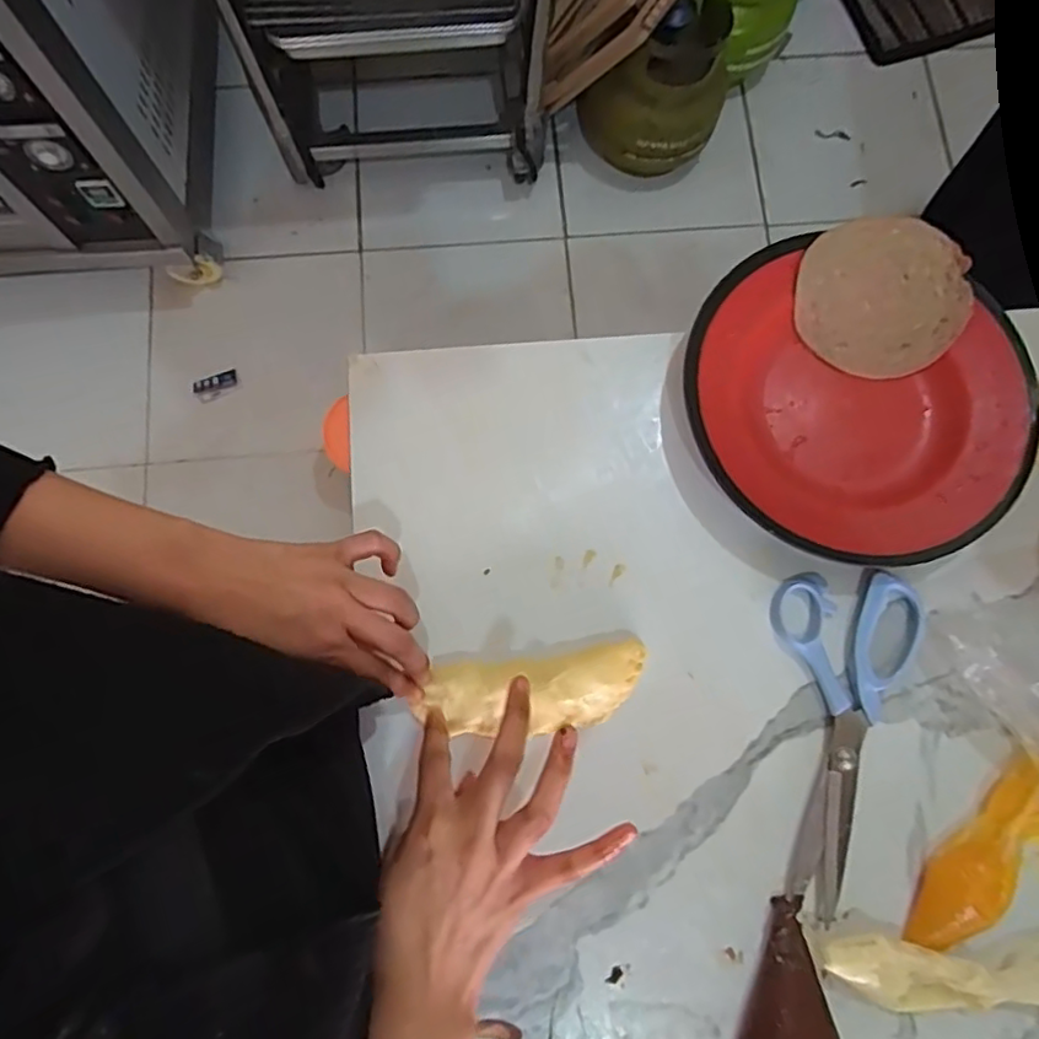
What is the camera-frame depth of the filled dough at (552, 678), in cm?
41.3
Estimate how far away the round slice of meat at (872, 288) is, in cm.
46.0
